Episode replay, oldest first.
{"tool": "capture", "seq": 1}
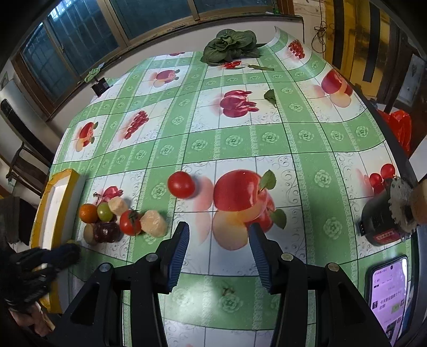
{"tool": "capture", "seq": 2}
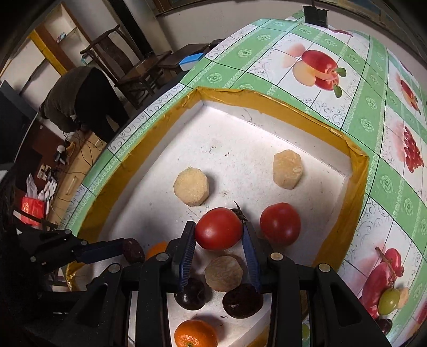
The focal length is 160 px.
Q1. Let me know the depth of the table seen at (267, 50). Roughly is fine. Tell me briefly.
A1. Approximately 7 inches.

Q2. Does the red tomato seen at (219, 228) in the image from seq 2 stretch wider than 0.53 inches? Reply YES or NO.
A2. YES

